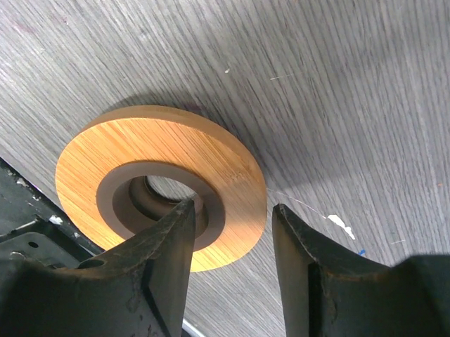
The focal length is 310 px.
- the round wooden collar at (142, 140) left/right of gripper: left
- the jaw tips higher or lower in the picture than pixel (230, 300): higher
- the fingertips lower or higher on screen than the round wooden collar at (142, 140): lower
